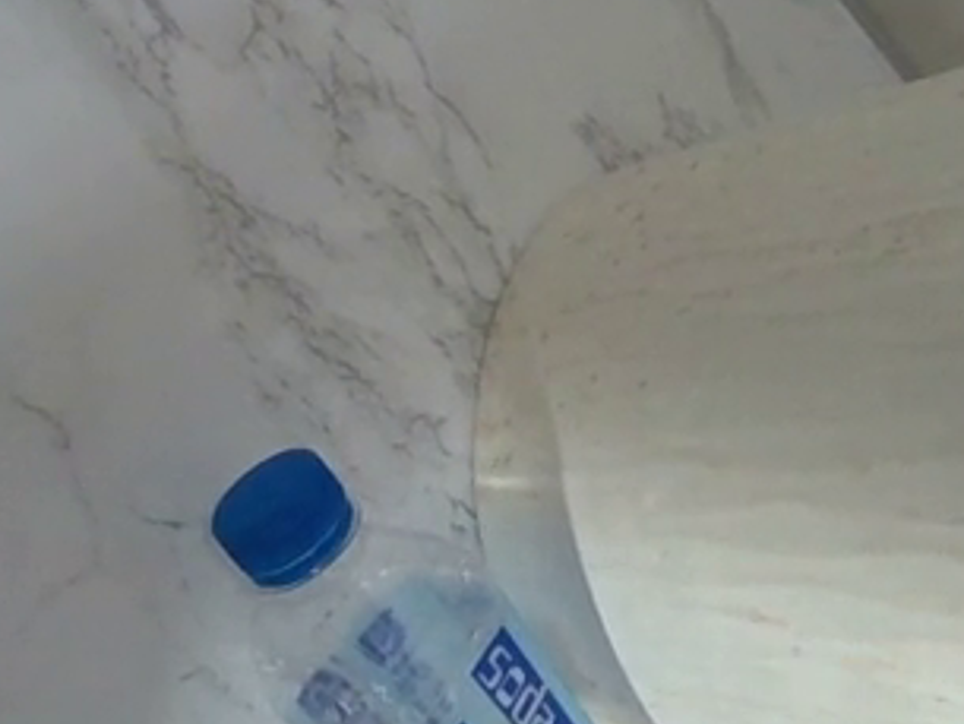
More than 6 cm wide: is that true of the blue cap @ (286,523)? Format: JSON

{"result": false}

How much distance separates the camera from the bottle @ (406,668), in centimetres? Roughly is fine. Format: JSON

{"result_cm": 30}

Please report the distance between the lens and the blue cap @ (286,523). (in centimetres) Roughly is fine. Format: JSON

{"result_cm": 30}

